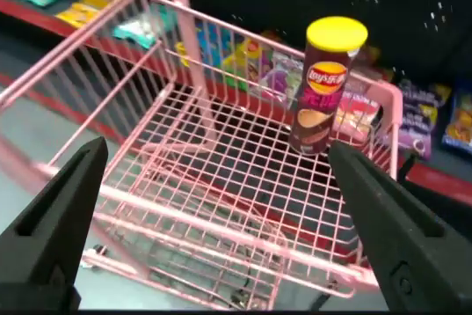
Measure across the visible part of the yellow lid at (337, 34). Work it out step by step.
Actual span ≈ 7.2 cm
Endpoints: (306, 34), (367, 34)
Apparent span = 367 - 306 = 61 px
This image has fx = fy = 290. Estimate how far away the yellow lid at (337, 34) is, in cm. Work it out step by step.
Depth = focal length * actual span / apparent span = 290 * 7.2 / 61 = 34.2 cm
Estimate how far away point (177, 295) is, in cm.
86.3
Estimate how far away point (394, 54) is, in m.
0.73
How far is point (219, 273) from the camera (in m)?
0.90
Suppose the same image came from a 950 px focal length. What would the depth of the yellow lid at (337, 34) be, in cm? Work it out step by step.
Depth = focal length * actual span / apparent span = 950 * 7.2 / 61 = 112.1 cm
